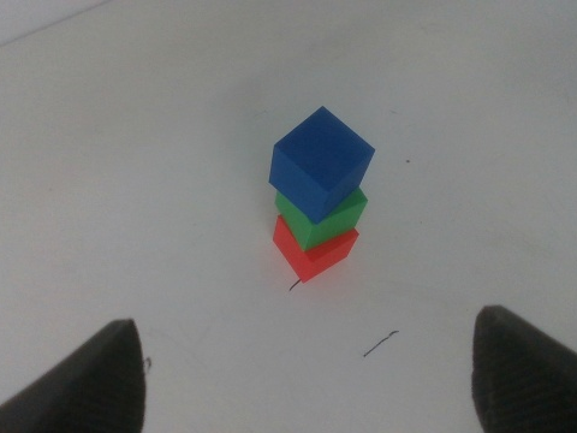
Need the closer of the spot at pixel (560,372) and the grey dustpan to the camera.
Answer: I can't see the grey dustpan here.
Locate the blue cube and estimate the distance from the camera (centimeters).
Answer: (320,162), 36 cm
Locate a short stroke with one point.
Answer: (380,344)
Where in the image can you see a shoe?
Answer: I can't see the shoe here.
